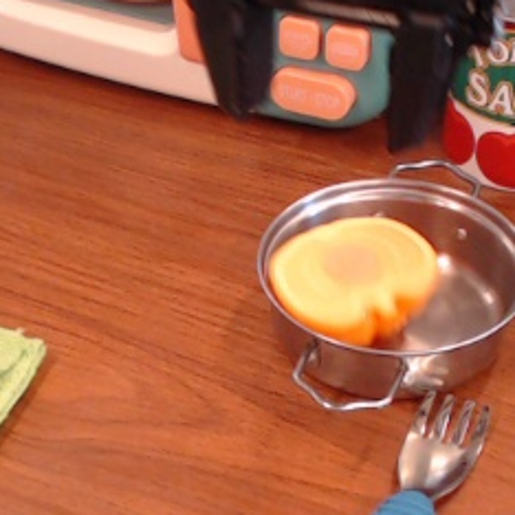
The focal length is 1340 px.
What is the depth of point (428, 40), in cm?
37.1
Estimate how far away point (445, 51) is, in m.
0.374
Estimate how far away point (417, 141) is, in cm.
40.1
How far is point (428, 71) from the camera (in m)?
0.379
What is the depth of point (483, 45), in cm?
37.6
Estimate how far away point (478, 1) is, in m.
0.368
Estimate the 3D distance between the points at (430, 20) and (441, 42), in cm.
0.7
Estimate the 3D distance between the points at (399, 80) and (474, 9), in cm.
2.9
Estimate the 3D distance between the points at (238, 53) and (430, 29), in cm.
6.6
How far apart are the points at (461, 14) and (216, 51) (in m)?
0.077
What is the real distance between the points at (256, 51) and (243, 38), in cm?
1.3
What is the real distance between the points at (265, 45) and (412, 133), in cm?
6.0
